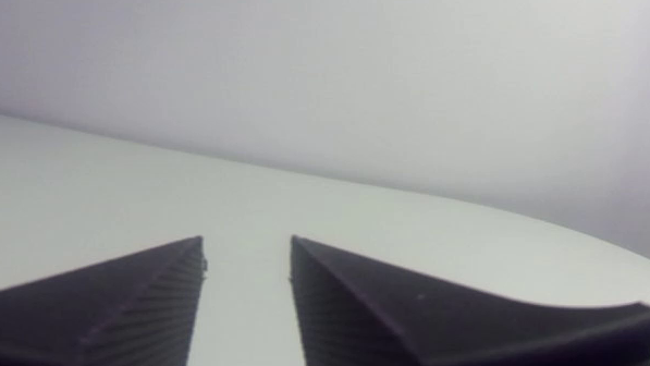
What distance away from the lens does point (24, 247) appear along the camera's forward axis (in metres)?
0.421

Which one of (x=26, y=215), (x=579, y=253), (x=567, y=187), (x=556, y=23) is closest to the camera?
(x=26, y=215)

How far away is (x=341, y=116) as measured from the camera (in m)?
0.786

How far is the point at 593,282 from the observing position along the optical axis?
0.550 meters

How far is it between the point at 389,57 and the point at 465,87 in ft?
0.431

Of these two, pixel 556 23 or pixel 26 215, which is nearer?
pixel 26 215

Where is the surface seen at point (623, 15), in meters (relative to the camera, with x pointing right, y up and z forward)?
(0.516, 0.257, 0.699)

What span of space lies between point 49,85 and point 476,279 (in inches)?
30.64

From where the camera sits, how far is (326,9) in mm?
732

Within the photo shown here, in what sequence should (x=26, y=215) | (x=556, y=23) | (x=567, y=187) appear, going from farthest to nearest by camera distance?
(x=567, y=187)
(x=556, y=23)
(x=26, y=215)

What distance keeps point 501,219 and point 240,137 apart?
1.439 feet

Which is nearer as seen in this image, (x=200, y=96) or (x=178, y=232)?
(x=178, y=232)

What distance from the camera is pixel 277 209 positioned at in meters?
0.643

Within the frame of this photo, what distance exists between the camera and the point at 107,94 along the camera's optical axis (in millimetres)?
803

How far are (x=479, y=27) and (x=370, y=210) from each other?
329mm

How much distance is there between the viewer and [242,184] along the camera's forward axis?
0.707 meters

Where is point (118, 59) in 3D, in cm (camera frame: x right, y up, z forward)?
(-35.1, 20.8, 78.0)

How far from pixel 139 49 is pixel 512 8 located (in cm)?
61.4

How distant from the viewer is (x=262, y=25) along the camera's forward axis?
74.6 cm

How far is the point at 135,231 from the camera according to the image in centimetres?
51.4

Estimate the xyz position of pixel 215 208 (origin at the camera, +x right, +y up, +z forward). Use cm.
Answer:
(-13.6, -3.3, 61.4)

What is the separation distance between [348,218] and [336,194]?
0.285ft

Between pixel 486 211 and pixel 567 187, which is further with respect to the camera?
pixel 567 187
